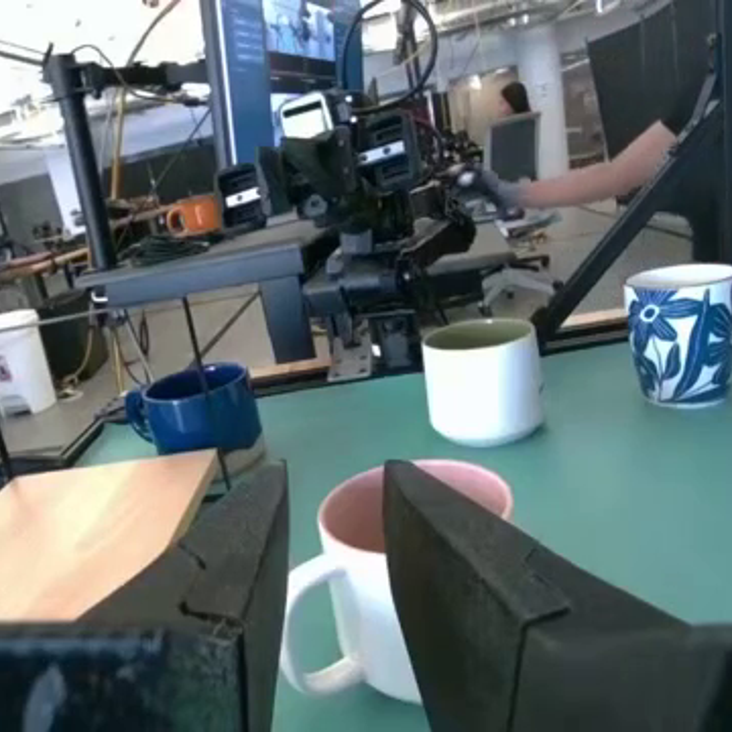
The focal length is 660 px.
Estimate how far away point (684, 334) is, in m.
0.522
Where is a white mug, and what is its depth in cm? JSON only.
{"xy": [480, 352], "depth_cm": 53.7}
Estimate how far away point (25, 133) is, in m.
5.068
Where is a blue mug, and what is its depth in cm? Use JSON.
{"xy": [186, 419], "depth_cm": 59.8}
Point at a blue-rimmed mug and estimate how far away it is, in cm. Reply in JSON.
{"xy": [684, 297], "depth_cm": 51.2}
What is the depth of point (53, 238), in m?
5.088
